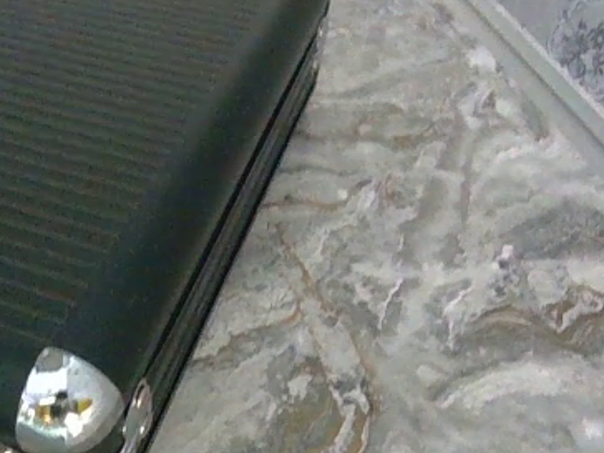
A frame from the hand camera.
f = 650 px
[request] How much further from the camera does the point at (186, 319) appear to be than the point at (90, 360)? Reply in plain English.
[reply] Around 4.0 cm deeper.
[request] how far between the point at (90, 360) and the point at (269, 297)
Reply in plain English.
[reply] I get 9.8 cm.
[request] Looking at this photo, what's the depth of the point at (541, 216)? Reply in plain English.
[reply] About 25.8 cm.
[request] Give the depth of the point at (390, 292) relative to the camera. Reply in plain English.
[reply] Maybe 22.3 cm.
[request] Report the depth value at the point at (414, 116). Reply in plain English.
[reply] I'd estimate 29.3 cm.
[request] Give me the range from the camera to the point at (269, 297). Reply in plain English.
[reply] Maybe 21.5 cm.
